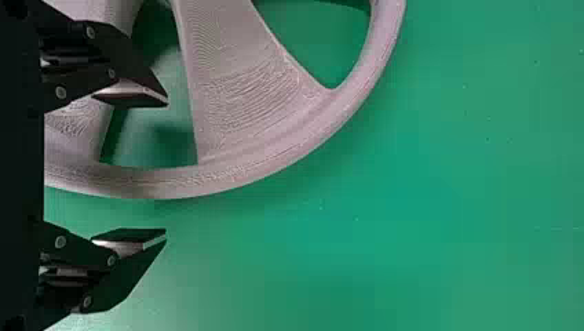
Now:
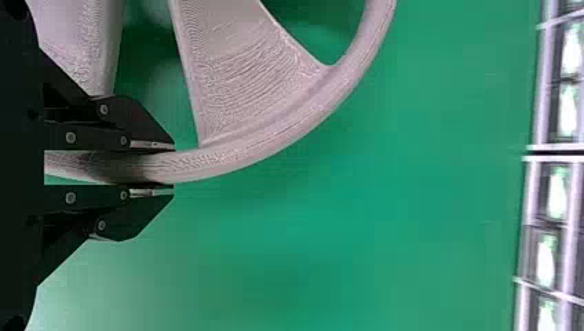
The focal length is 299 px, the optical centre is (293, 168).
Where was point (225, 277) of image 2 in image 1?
[289, 301]
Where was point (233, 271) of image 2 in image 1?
[298, 293]
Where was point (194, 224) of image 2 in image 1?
[254, 240]
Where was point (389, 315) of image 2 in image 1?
out of view
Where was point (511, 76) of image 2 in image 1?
out of view
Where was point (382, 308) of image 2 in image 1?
out of view
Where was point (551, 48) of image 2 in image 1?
out of view
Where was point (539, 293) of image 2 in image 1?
out of view
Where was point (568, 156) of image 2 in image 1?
out of view
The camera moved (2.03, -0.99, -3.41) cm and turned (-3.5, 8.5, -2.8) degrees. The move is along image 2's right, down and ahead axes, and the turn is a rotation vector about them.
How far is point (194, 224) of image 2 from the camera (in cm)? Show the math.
Match in image 1: (254, 240)
Lens distortion: small
With the camera's turn undone = (254, 240) rotated by (3.5, -8.5, 2.8) degrees = (205, 220)
Parallax in x = 205 - 194 = 11 px
Pixels from centre = 205 - 293 = -88 px
Depth = (focal length * move right - pixels from centre * move ahead) / parallax = (299 * 2.03 - (-88) * (-3.41)) / 11 = (606.97 - 300.08) / 11 = 306.89 / 11 = 27.9 cm
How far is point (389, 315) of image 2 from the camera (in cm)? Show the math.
Match in image 1: out of view, so can't triangulate
Depth ≈ 32.6 cm
